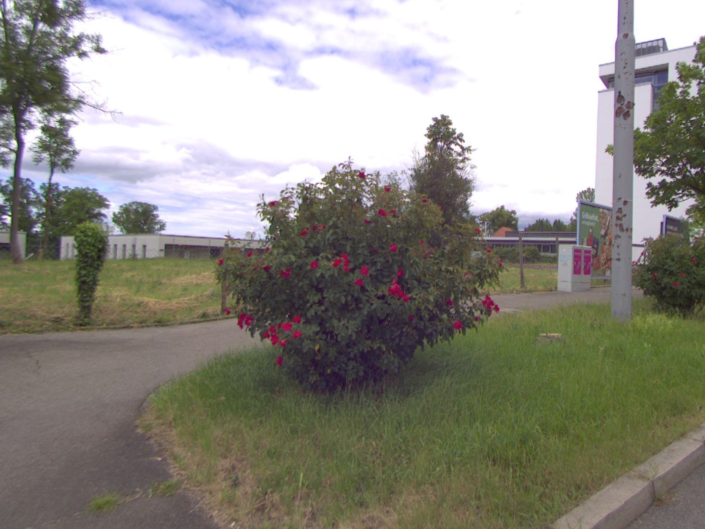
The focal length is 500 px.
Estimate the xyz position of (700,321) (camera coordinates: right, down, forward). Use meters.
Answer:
(6.18, 0.97, 8.61)

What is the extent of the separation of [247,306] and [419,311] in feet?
20.4

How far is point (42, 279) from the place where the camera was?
1329 cm

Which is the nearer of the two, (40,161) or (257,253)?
(257,253)

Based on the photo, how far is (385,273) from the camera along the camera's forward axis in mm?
4312

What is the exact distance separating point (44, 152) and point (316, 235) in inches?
1137

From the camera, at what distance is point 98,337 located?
289 inches

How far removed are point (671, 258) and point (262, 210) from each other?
30.9 feet

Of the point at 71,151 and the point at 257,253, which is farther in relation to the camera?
the point at 71,151

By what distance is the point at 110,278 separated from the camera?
580 inches

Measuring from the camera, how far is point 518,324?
729 centimetres

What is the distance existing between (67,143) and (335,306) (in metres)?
28.3

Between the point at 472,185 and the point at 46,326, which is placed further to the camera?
the point at 472,185

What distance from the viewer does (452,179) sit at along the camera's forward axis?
51159 mm

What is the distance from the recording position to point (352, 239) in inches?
170

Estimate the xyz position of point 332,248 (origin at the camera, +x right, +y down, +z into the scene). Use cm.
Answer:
(-18, -14, 443)

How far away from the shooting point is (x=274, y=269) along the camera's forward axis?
4.13 metres

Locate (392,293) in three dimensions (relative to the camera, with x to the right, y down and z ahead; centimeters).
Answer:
(37, 25, 455)

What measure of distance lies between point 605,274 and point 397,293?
1773 centimetres

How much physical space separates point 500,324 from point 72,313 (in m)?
7.19

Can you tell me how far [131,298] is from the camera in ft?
33.6

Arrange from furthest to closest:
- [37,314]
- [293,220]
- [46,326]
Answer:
[37,314]
[46,326]
[293,220]

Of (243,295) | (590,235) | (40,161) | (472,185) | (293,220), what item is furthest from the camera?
(472,185)
